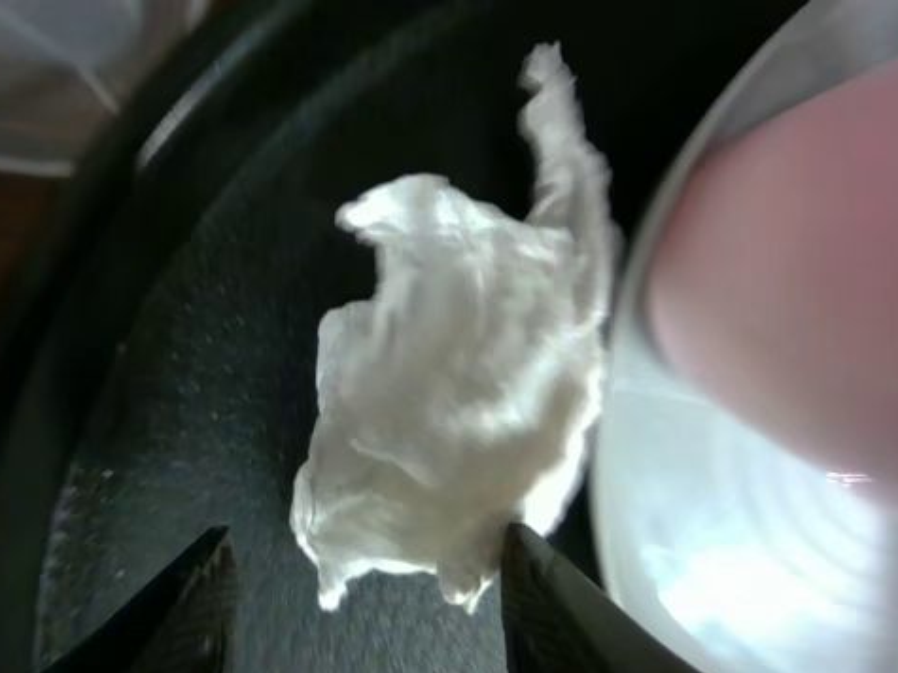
By how much should the gripper move forward to bring its tips level with the white napkin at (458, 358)? I need it in cm. Answer: 1.9 centimeters
For alignment with the white napkin, would you move the gripper left or right? Answer: right
In the gripper's frame, where vertically is the white napkin compared with the gripper's line of pointing? I need it in cm. Answer: up by 2.5 centimeters
